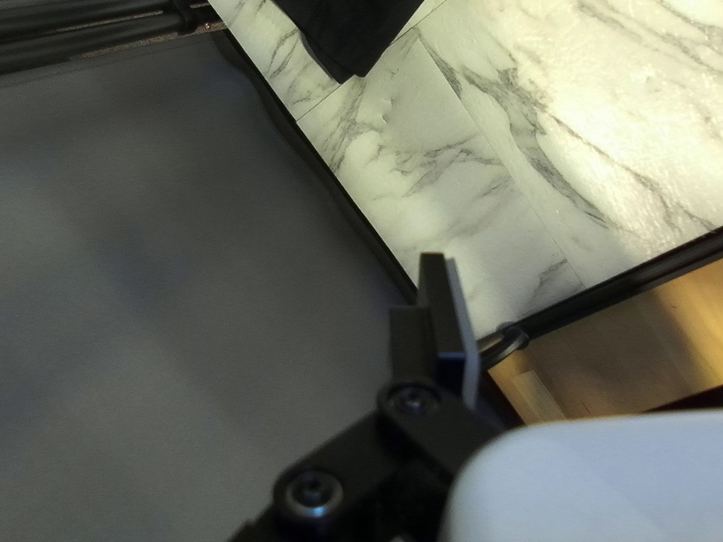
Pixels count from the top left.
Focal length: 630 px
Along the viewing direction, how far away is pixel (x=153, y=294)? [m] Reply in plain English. 0.462 meters or so.
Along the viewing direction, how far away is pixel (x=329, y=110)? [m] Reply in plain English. 0.653 meters or so.
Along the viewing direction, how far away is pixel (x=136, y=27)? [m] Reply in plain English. 0.584 meters or so.
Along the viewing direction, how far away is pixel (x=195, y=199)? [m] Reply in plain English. 0.543 meters or so.
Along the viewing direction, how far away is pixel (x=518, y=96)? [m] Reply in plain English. 0.587 meters or so.
